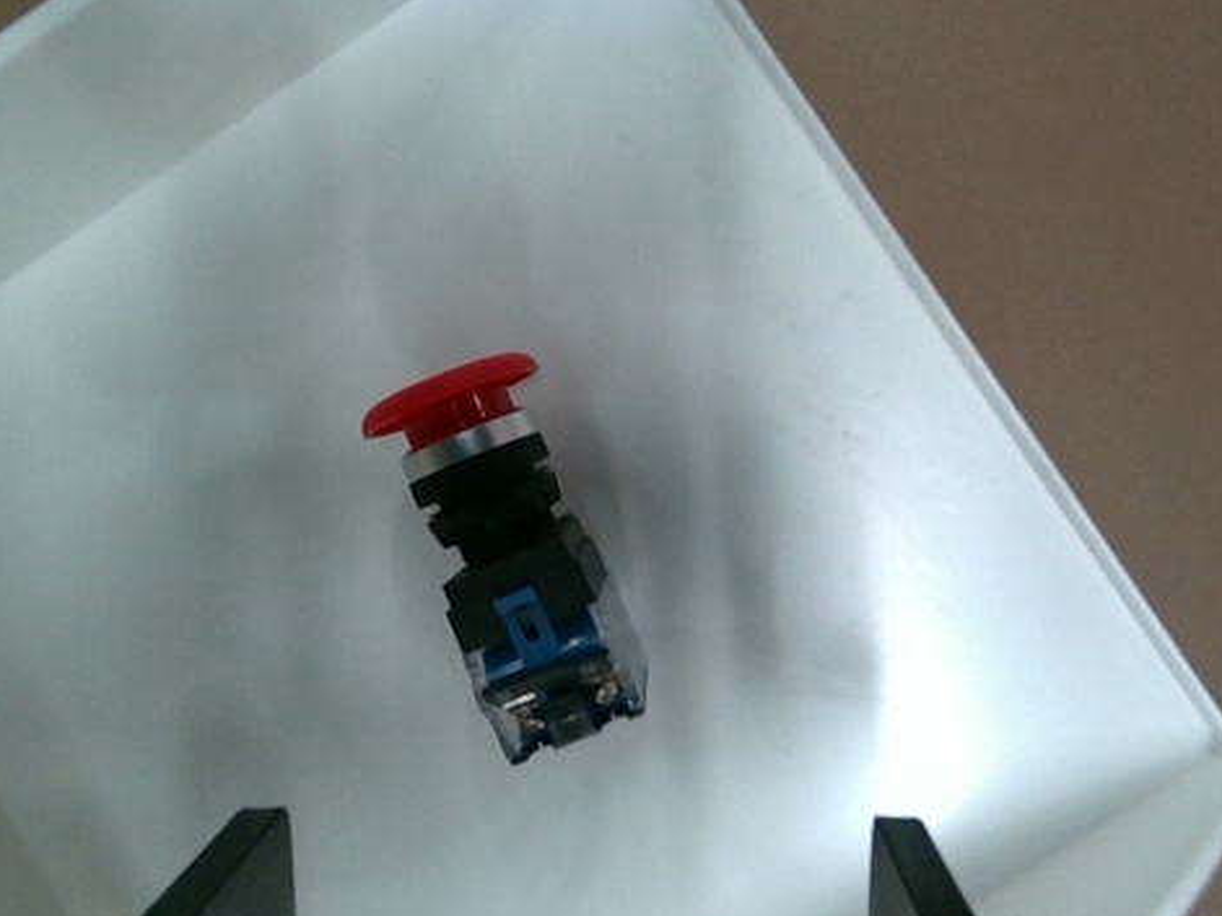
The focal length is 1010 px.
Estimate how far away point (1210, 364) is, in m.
0.245
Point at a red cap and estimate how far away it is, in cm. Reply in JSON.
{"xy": [463, 395], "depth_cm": 20.2}
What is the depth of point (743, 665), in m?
0.232
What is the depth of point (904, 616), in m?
0.230
